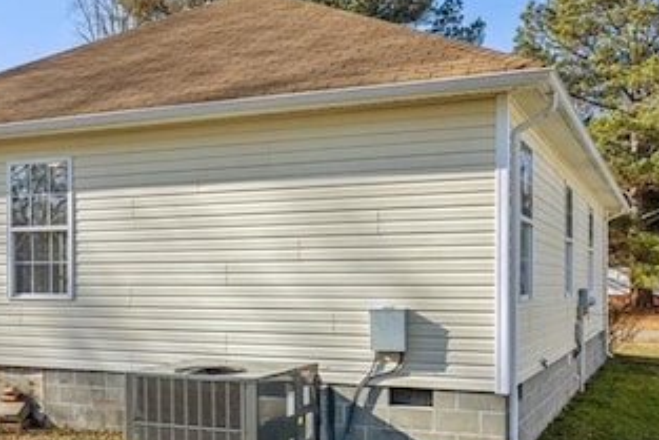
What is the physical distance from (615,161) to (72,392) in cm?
1863

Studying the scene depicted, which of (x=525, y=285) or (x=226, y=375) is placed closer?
(x=226, y=375)

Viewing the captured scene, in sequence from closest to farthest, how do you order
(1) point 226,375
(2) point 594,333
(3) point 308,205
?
(1) point 226,375 → (3) point 308,205 → (2) point 594,333

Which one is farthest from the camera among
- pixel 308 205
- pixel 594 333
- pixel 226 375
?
pixel 594 333

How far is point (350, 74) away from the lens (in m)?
6.08

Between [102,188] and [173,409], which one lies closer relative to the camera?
[173,409]

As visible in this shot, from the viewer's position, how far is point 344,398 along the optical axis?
19.8 feet

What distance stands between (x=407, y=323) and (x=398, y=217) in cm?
75

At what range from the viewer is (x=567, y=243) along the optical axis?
31.5 feet

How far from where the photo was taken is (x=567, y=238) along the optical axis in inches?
377

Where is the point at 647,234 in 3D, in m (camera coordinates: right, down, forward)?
(8.12, 0.37, 22.38)

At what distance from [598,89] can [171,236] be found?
20.4 m

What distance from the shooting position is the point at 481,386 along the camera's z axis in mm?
5734

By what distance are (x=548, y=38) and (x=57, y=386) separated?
71.4 feet

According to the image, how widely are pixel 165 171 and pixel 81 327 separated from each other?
1568 millimetres

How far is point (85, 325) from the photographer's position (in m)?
6.73

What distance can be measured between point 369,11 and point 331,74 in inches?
667

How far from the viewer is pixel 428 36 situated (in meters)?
7.09

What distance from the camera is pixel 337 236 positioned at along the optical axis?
19.8 ft

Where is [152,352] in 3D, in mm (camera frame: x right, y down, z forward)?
(-1461, 1097, 6526)

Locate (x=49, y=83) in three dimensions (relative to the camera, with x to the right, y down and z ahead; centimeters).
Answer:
(-284, -139, 783)

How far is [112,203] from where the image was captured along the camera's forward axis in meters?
6.65

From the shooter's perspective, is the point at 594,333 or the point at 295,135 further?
the point at 594,333
